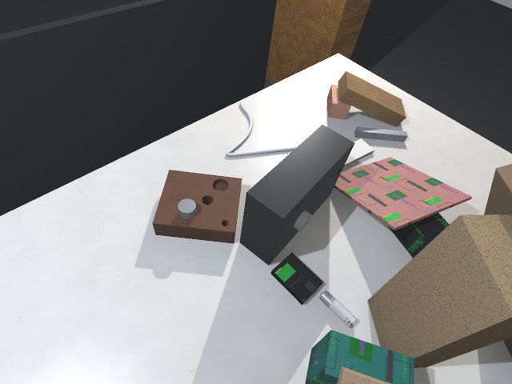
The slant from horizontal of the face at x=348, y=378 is 24 deg.
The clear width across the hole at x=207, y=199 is 1.7 centimeters.
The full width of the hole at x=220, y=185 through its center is 2.4 centimeters.
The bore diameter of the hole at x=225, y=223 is 1.0 centimeters.
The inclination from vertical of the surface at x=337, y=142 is 90 deg.
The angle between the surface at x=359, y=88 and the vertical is 72 deg.
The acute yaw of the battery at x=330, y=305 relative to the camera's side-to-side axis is 46 deg.
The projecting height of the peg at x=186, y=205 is 1.4 centimeters.
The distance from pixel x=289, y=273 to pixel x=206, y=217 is 13.6 centimeters.
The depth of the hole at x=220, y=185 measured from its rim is 0.9 centimeters.
